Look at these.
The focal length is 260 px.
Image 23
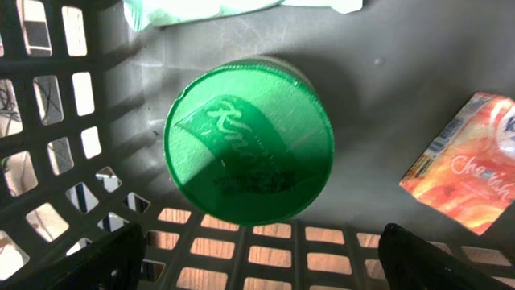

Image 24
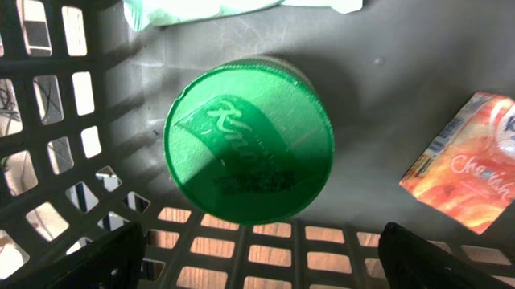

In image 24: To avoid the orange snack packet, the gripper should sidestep left.
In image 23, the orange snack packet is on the right.
